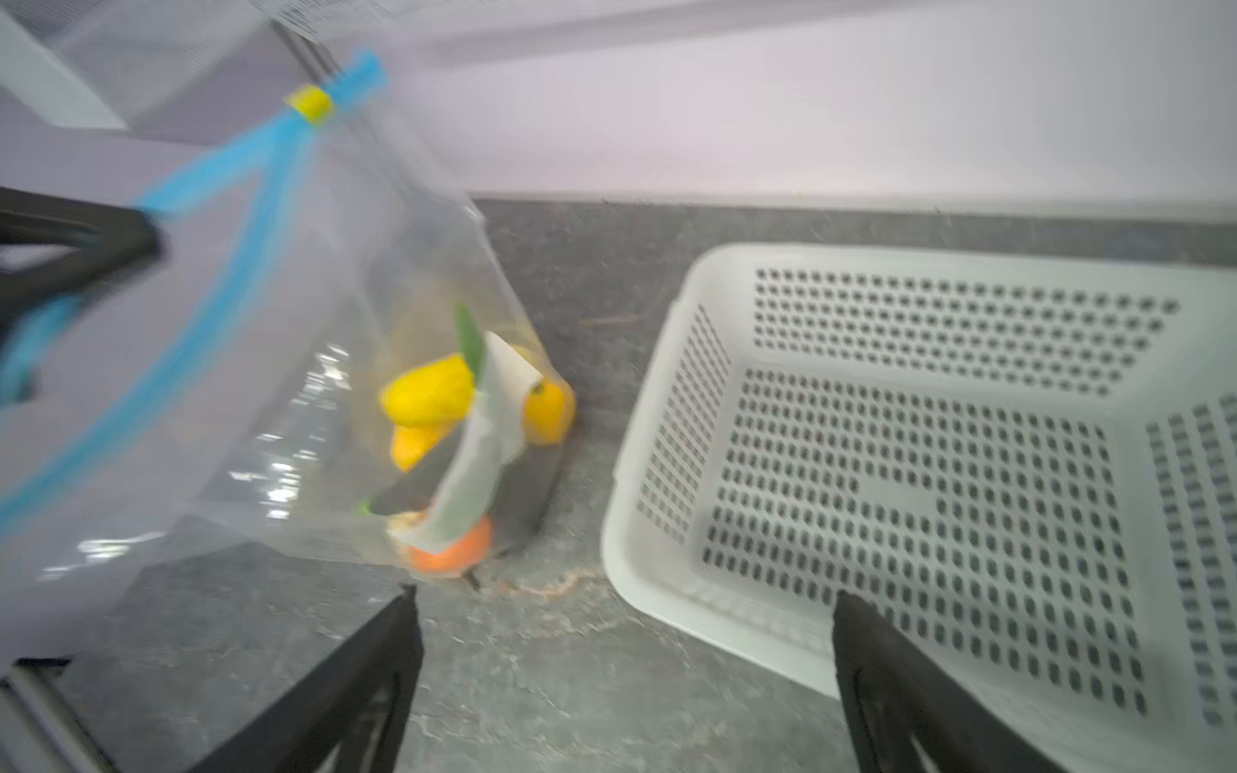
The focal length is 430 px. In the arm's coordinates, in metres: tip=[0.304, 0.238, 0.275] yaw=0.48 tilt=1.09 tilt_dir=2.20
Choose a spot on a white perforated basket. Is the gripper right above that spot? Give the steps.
White perforated basket: at (642, 429)
Where the gripper would land: (726, 667)
Error right in the image ≈ -0.029 m
Error up in the image ≈ 0.126 m
Image right, in the arm's axes = (cos(yaw), sin(yaw)) = (cos(0.48), sin(0.48)) = (0.887, 0.462)
Image up, in the arm's axes = (-sin(yaw), cos(yaw)) = (-0.462, 0.887)
Move = error right × image right + error up × image up = -0.029 × (0.887, 0.462) + 0.126 × (-0.462, 0.887) = (-0.084, 0.098) m
Goal = tip + move = (0.304, 0.238) + (-0.084, 0.098) = (0.220, 0.336) m
Distance to move = √((-0.084)² + 0.098²) = 0.129 m
Lined up (within 0.02 m)? 0.129 ≥ 0.02, so no
